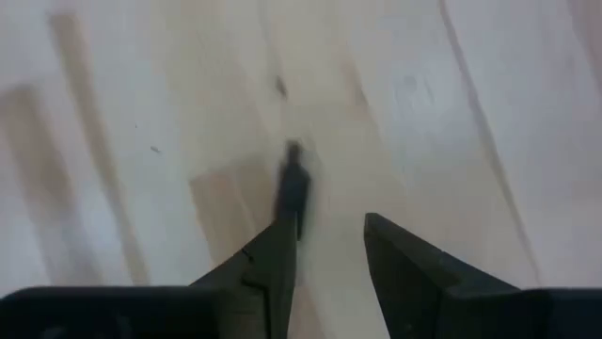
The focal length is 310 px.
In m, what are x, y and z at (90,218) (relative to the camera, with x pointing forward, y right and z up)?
(0.149, -0.104, -0.023)

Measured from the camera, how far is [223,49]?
139mm

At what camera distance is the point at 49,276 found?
152mm

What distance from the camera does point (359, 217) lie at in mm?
133

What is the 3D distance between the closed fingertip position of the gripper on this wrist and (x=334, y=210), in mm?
26

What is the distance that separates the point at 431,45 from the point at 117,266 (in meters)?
0.177

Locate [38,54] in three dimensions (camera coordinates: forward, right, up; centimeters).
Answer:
(15.1, -13.1, 5.9)

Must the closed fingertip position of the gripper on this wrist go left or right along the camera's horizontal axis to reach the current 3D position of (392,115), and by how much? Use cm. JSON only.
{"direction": "right", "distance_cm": 2.9}

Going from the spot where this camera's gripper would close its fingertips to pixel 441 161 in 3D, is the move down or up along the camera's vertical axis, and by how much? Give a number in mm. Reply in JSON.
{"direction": "up", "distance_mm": 23}

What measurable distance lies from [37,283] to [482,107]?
0.743 feet

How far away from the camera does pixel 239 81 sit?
0.139 metres

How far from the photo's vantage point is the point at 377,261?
91 millimetres

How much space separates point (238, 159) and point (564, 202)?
0.452 feet

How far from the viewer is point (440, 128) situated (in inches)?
5.05

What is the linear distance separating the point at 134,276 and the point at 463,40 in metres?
0.183

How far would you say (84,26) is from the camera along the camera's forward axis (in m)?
0.148

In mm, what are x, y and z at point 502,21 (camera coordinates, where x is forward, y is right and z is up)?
(124, 83, 62)

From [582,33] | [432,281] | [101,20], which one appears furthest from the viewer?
[101,20]

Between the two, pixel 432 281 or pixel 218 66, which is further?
pixel 218 66

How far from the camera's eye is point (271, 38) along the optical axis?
13.6 cm

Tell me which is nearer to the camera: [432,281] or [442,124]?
[432,281]

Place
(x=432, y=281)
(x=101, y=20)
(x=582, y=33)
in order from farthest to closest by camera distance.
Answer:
(x=101, y=20) → (x=582, y=33) → (x=432, y=281)

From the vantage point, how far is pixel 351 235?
0.439 feet

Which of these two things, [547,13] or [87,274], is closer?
[547,13]

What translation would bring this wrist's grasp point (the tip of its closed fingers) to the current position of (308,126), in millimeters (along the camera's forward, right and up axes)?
(26, -8, 38)

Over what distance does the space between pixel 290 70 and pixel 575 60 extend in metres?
0.115

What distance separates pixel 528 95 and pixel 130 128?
17.6 cm
